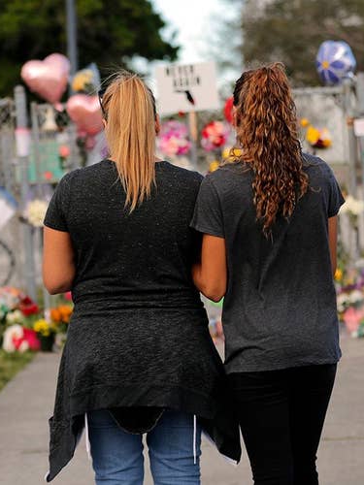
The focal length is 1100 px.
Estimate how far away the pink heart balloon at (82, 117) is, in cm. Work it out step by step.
Endpoints: (84, 93), (84, 134)
Physical size ≈ 32.1 cm
Size in the image = 134 − 93 = 41 px
Distance from the camera = focal length × physical size / size in the image = 1100 × 32.1 / 41 = 861.2 cm
